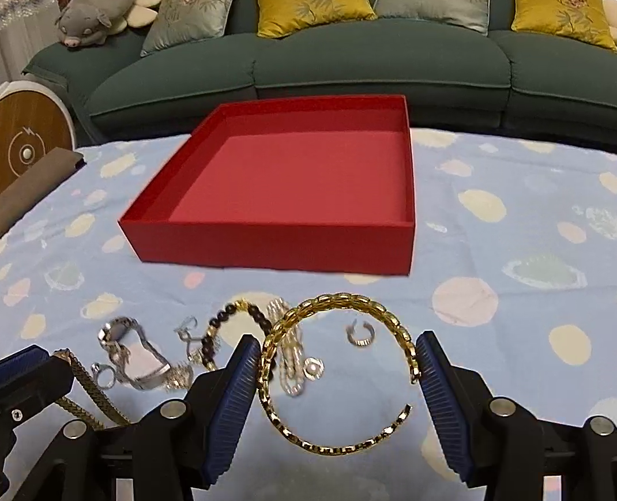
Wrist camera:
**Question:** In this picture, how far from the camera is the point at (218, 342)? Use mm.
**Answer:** 237

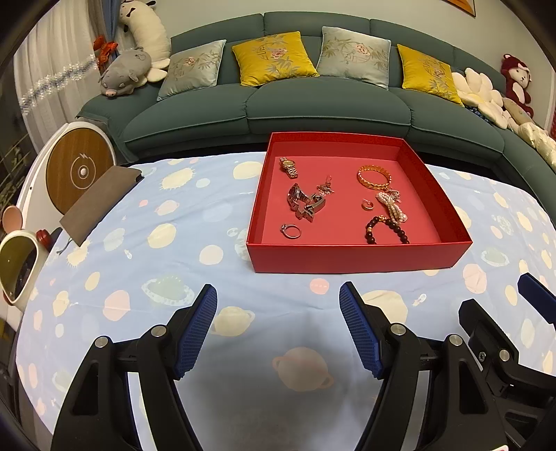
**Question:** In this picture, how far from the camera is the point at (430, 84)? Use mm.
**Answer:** 771

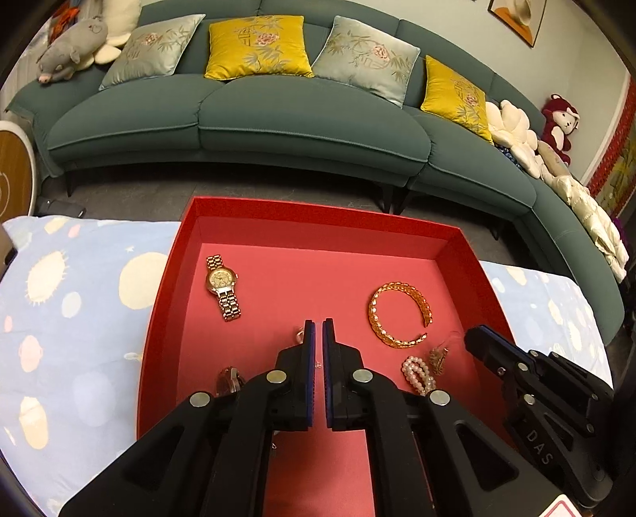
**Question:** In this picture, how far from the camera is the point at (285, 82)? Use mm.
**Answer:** 649

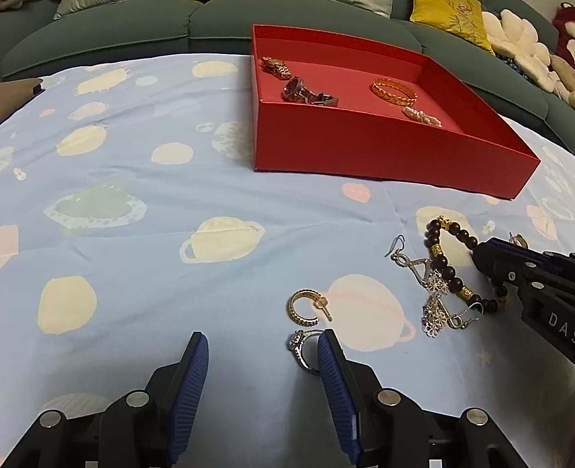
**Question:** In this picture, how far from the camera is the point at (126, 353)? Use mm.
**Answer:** 110

